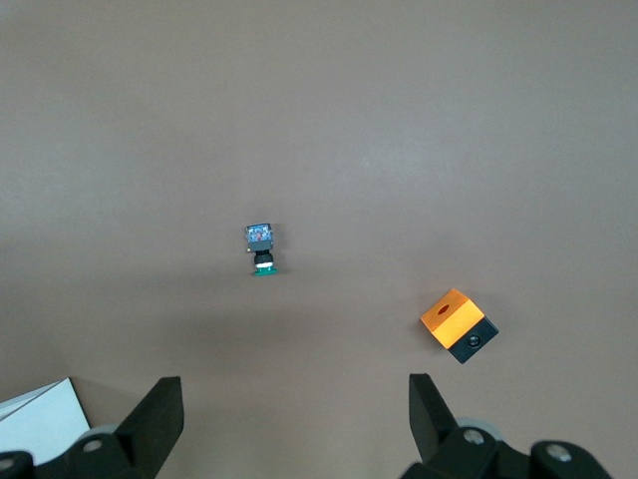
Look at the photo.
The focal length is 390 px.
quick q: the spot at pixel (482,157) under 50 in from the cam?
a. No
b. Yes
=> b
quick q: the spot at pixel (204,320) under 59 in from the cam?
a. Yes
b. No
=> a
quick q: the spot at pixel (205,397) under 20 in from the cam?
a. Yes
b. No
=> b
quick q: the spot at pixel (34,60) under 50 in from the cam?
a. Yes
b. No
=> a
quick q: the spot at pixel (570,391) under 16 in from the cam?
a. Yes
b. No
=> b
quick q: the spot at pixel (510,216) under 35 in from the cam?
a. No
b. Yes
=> b
